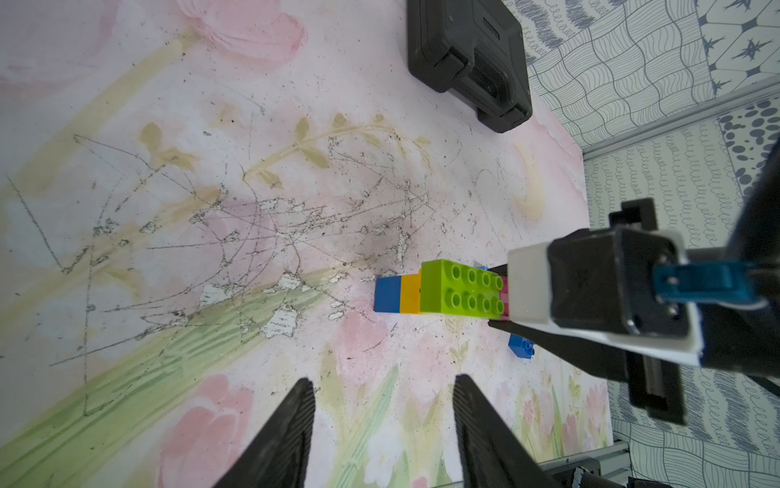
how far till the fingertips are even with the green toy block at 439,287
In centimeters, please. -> Close to 7.8 centimeters.
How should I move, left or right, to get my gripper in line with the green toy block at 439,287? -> Confirmed: right.
